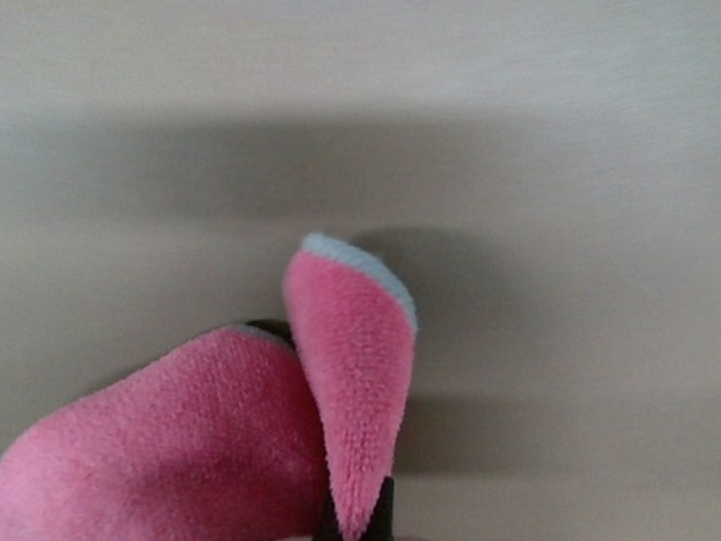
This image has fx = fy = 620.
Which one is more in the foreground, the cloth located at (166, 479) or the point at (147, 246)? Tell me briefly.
Pretty sure it's the cloth located at (166, 479).
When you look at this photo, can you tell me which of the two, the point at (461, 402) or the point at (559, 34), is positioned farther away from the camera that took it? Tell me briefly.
The point at (461, 402) is the farther one.
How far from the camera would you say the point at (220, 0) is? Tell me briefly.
17.9 cm or so.
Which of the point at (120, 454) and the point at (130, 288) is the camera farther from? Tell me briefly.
The point at (130, 288) lies farther out.
